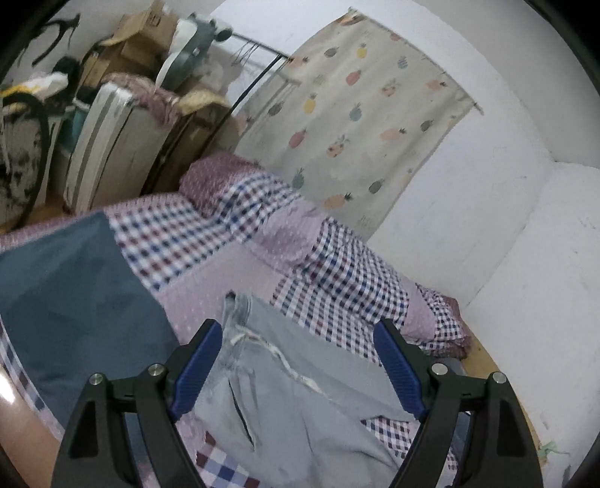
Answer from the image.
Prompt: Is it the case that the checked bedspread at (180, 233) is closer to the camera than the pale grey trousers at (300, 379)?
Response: No.

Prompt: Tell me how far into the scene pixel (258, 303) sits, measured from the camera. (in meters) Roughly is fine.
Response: 0.67 meters.

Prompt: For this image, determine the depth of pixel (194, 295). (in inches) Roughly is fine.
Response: 21 inches.

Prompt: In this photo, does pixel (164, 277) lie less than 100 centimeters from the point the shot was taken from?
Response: Yes.

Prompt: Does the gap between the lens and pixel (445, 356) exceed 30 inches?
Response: Yes.

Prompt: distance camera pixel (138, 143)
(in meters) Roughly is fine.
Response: 0.77 meters.

